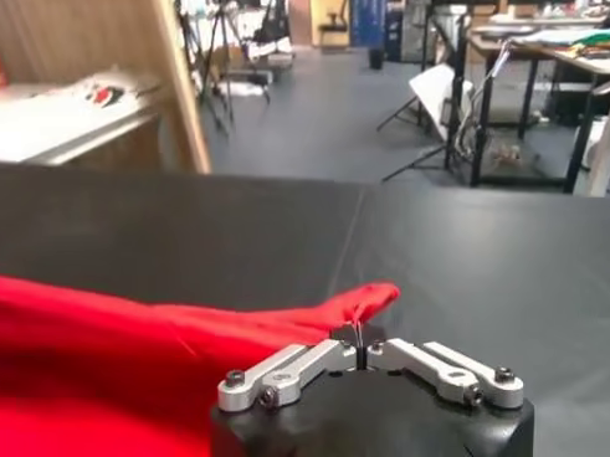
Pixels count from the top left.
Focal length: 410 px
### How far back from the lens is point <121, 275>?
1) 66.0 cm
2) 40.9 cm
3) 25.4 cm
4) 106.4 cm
2

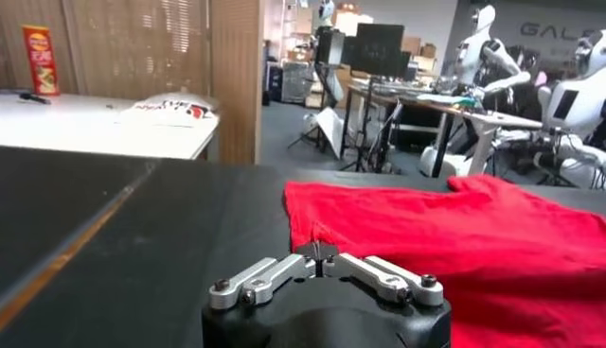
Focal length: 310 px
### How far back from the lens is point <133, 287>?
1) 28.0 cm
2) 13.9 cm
1

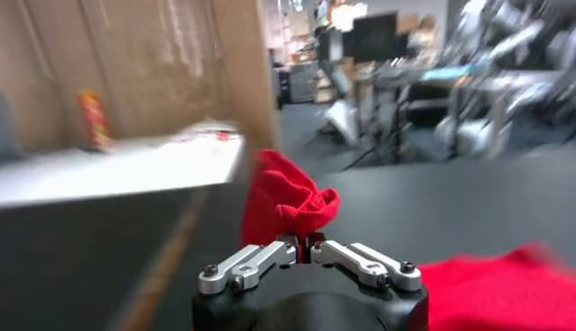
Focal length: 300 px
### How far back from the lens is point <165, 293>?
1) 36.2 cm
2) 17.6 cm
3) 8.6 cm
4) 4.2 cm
1

